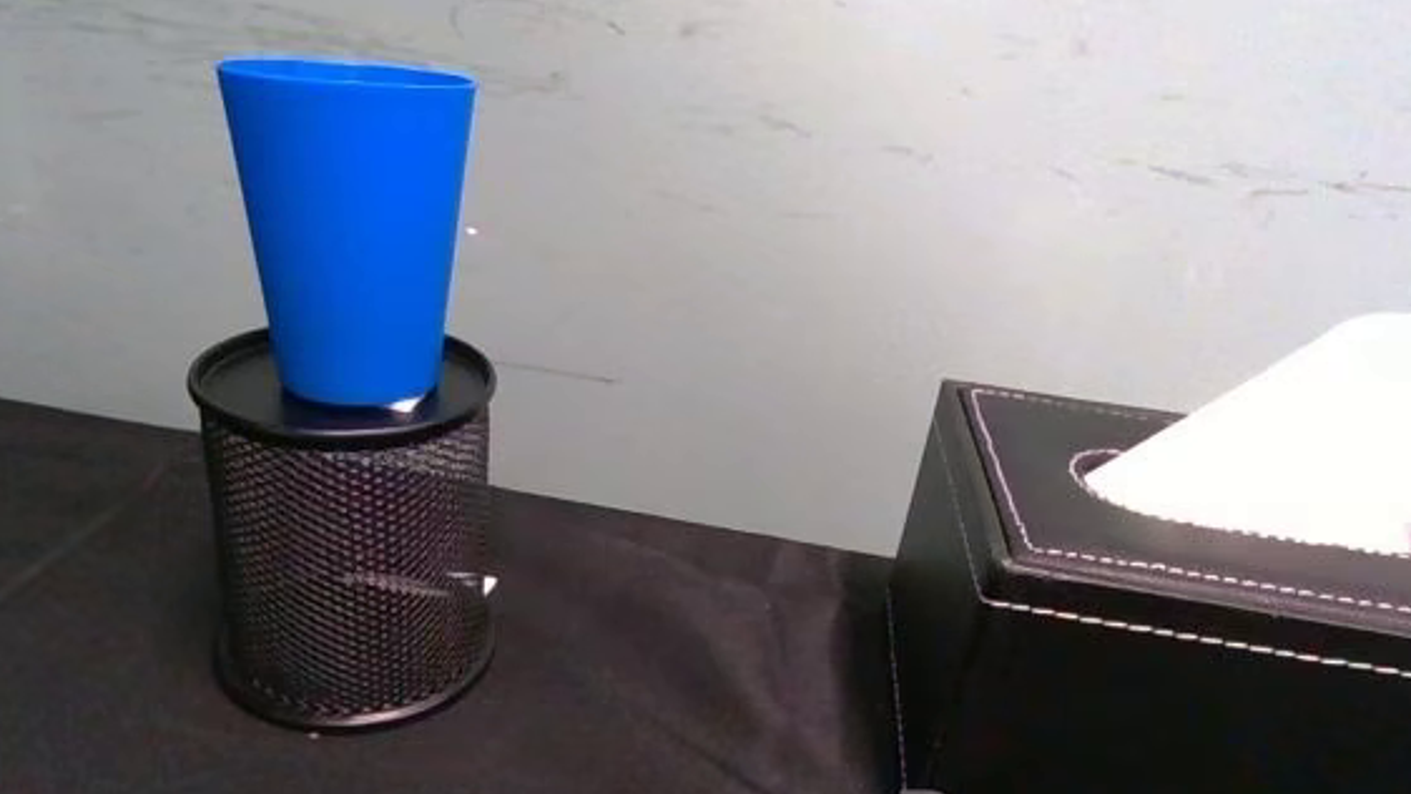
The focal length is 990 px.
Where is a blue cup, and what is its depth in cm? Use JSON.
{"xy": [350, 149], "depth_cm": 22.7}
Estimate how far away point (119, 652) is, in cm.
31.1
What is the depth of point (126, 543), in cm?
36.6
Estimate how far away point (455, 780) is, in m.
0.277
